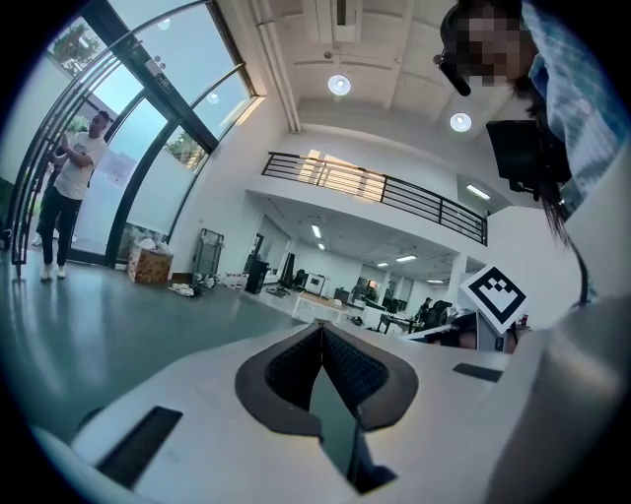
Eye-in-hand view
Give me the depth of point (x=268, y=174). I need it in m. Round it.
3.6
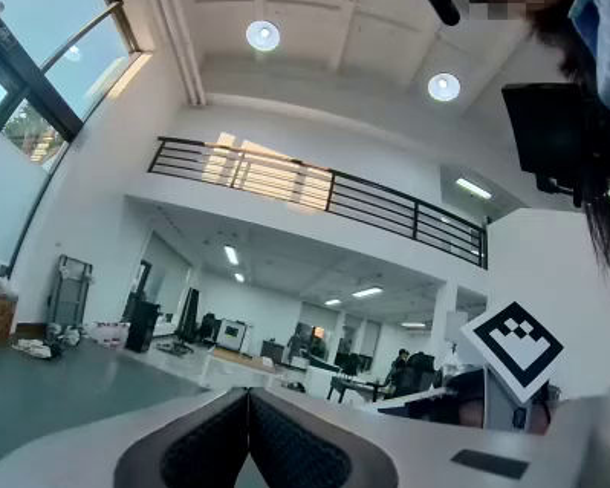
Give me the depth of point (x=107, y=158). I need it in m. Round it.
2.4
